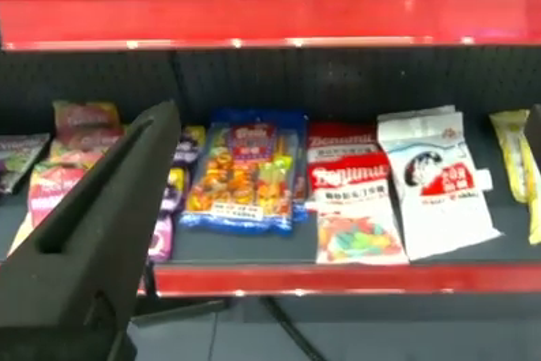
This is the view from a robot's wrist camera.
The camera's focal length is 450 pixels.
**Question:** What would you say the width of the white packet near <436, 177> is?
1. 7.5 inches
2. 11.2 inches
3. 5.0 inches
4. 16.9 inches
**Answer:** 3

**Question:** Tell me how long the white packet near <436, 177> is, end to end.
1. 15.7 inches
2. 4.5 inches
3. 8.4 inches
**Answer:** 3

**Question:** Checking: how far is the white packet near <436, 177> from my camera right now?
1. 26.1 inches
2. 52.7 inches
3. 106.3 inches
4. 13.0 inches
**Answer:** 1

